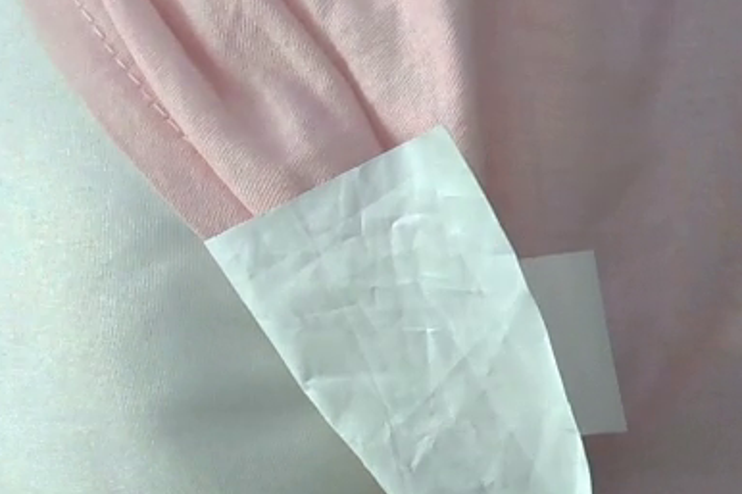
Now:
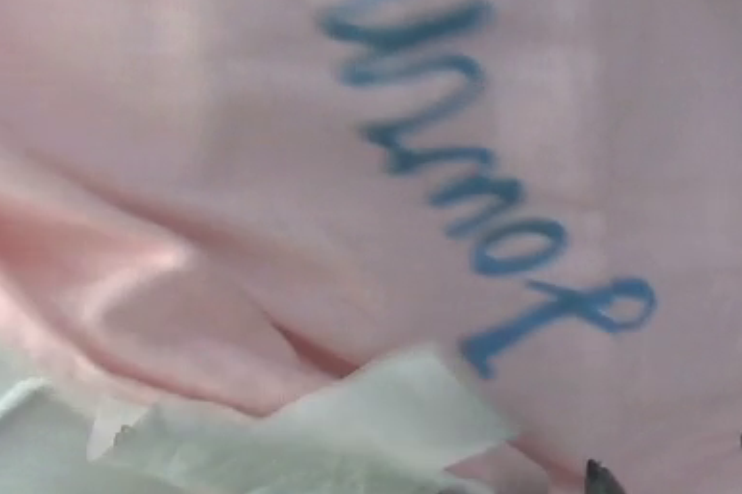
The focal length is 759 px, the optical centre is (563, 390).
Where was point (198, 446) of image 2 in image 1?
moved
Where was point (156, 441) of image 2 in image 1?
moved
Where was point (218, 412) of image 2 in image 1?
moved
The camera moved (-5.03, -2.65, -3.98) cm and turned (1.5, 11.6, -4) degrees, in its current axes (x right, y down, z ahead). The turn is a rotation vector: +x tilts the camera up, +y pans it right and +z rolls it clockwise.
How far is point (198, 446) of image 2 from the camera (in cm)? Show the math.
In image 1: it moved, so can't triangulate
Estimated depth ≈ 11.7 cm
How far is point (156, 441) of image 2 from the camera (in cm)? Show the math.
In image 1: it moved, so can't triangulate
Estimated depth ≈ 11.5 cm
